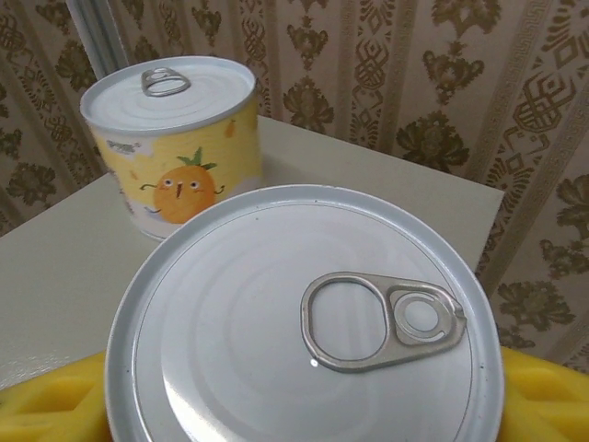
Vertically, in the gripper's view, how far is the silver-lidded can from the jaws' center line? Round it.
That's 2 cm up, gripper frame.
